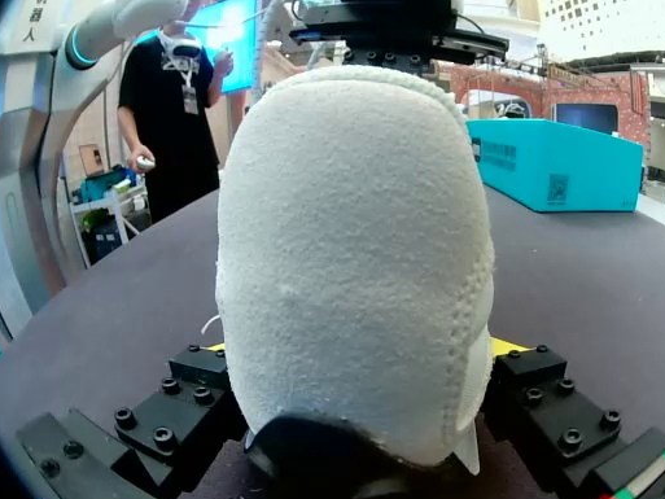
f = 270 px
**Question:** Tell me how far into the scene the spot at (350, 0) sits, measured from the camera.
**Answer:** About 0.107 m from the camera.

**Question:** How far does the camera sit from the spot at (393, 60)?
**Answer:** 0.124 m.

**Question:** How far from the spot at (350, 0) is the spot at (393, 60)?
**Answer:** 0.047 m

**Question:** Please report the distance between the lens and the spot at (436, 284).
**Answer:** Maybe 0.045 m.

